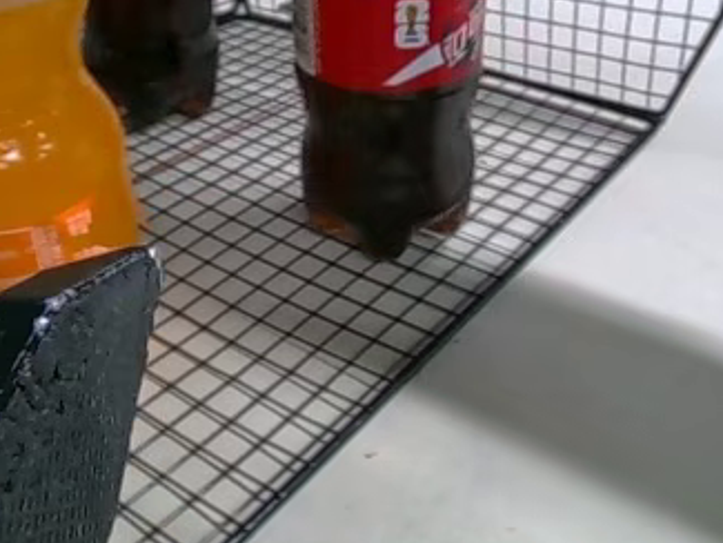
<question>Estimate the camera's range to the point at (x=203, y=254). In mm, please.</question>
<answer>The point at (x=203, y=254) sits about 318 mm away.</answer>
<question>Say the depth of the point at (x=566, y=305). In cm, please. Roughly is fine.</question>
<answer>The camera is 29 cm from the point at (x=566, y=305).</answer>
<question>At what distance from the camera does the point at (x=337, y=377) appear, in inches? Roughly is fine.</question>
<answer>11 in from the camera.</answer>
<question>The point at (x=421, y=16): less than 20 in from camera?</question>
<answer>yes</answer>
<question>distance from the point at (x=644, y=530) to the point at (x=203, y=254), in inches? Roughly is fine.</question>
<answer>Roughly 7 in in a straight line.</answer>
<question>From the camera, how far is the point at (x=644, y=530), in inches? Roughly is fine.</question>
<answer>It's about 9 in away.</answer>
